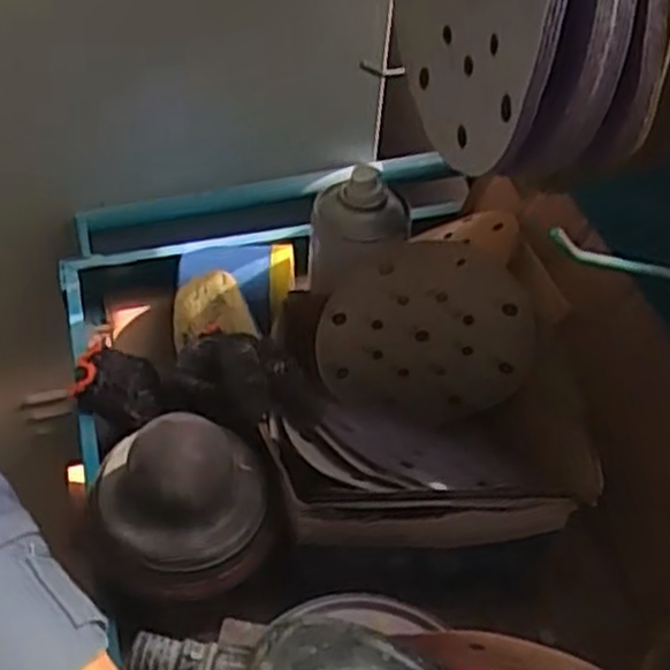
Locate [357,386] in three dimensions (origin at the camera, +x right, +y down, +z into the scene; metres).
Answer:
(0.014, 0.035, 0.603)

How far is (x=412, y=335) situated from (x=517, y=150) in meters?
0.284

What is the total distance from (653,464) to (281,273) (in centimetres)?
31.1

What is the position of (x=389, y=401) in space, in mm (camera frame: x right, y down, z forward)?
(36, 46, 614)

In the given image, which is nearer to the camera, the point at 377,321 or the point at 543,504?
the point at 543,504

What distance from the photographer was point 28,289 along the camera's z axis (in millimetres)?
880

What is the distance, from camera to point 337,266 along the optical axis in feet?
1.800

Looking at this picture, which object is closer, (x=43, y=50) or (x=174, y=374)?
(x=174, y=374)

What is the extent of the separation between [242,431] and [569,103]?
0.932ft

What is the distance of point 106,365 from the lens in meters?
0.594

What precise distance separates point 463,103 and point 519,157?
0.159ft

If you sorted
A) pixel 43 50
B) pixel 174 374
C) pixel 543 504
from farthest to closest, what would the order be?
pixel 43 50, pixel 174 374, pixel 543 504

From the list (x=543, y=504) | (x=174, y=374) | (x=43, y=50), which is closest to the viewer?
(x=543, y=504)

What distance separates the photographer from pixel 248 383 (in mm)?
512

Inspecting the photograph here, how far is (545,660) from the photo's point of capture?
0.421 m

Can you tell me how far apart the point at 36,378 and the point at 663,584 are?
635 millimetres

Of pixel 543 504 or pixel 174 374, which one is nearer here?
pixel 543 504

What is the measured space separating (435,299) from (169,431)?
199mm

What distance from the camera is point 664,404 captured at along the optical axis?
667 millimetres

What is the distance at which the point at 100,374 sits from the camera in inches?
22.70

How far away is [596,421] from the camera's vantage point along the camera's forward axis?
684 millimetres

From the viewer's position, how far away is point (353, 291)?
1.829 feet

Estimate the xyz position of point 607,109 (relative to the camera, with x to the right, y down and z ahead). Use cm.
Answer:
(8.8, -7.4, 29.6)
